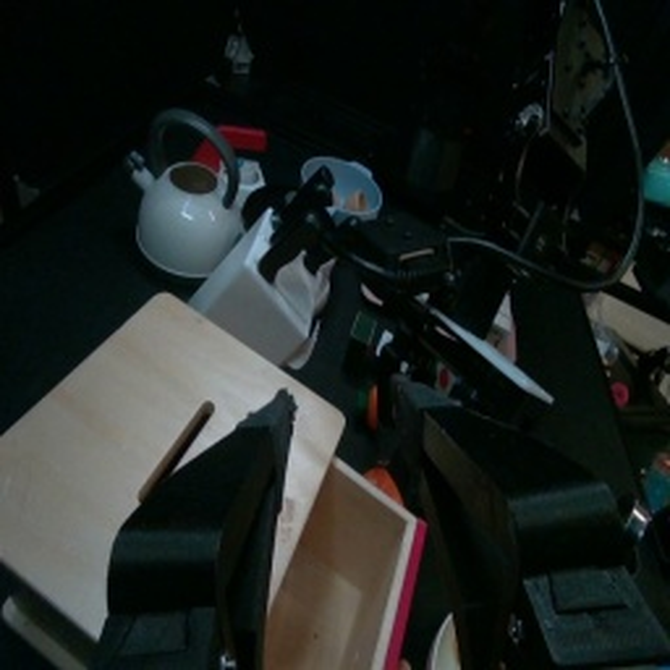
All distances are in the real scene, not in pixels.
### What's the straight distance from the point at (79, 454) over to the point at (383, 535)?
approximately 16.3 cm

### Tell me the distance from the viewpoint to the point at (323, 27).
approximately 72.1 cm

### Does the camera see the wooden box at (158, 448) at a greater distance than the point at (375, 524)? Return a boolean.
false

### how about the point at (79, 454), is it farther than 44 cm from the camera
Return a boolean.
false

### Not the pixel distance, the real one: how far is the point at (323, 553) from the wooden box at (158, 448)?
approximately 12.5 cm

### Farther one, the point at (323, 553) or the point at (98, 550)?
the point at (323, 553)

